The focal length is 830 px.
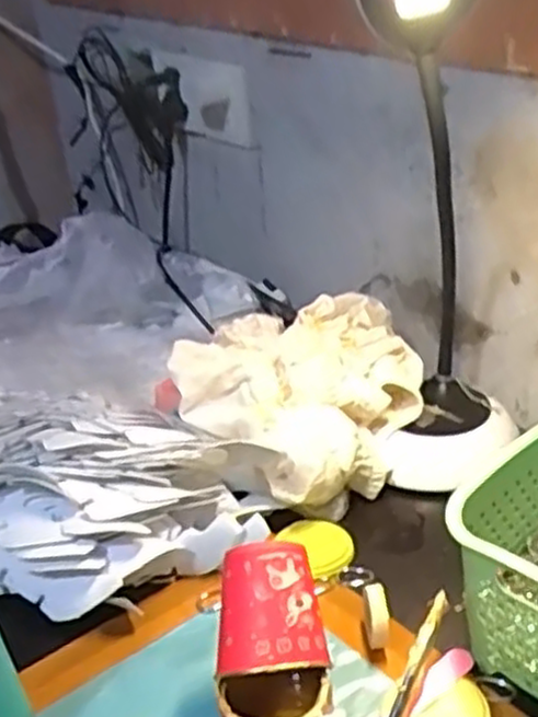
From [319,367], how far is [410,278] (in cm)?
21.0

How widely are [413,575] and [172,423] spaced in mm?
242

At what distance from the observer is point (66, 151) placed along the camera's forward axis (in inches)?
51.08

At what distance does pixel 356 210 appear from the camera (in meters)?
0.903

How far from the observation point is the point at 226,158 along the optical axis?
103.0 cm

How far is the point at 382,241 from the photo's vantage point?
88.8 cm

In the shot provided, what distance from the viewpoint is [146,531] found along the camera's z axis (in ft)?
2.023

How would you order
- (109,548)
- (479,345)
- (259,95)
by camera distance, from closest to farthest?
(109,548), (479,345), (259,95)

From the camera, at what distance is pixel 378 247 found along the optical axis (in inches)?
35.20

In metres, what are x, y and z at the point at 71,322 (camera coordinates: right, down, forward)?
(-0.217, -0.036, 0.960)

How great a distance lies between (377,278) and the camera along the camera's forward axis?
91.4 centimetres

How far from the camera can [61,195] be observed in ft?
4.621

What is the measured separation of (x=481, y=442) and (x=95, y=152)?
720 millimetres

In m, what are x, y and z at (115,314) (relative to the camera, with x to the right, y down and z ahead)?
(-0.171, -0.046, 0.968)

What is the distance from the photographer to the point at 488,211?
758 mm

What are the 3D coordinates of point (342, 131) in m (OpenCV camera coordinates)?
(0.075, -0.222, 0.860)

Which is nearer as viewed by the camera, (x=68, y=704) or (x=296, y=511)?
(x=68, y=704)

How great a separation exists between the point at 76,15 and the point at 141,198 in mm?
245

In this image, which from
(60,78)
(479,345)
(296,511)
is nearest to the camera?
(296,511)

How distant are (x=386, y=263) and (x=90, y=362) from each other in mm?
324

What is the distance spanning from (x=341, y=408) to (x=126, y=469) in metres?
0.195

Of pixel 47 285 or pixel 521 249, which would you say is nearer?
pixel 521 249
